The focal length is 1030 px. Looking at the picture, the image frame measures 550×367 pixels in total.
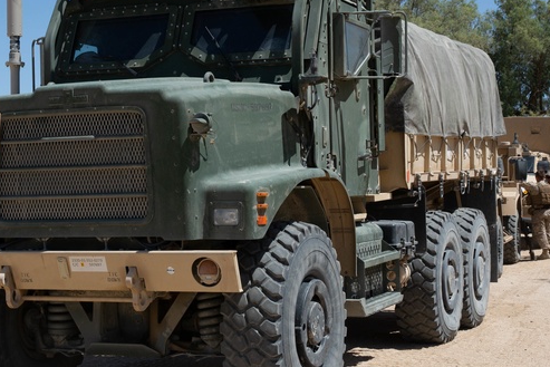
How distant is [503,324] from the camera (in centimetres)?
1107

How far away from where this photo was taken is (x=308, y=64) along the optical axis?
7.47 meters

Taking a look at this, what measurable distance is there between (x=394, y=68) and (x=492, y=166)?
15.6 ft

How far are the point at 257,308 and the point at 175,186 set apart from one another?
890 mm

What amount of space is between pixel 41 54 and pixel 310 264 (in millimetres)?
2960

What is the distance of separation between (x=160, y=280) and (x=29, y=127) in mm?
1416

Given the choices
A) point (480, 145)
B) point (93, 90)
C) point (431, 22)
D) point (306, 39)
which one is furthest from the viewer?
point (431, 22)

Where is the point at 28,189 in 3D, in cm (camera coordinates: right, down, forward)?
(-159, 4, 659)

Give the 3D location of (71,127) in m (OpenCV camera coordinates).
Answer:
(-1.28, -0.35, 6.46)

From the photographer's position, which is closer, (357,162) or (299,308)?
(299,308)

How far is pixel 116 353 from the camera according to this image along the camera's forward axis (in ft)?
21.6

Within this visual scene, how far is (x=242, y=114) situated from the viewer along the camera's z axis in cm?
658

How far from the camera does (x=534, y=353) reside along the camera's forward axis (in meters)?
9.18

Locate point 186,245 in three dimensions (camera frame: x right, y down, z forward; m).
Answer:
(-0.55, 0.39, 6.41)

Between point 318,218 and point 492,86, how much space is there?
5.69m

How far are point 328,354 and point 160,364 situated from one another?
2440 millimetres

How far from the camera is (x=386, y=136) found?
941 centimetres

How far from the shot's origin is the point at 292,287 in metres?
6.44

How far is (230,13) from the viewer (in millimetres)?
7777

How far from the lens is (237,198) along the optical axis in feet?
20.0

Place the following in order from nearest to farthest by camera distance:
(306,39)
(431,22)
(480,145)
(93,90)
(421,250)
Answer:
(93,90) → (306,39) → (421,250) → (480,145) → (431,22)

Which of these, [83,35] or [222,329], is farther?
[83,35]
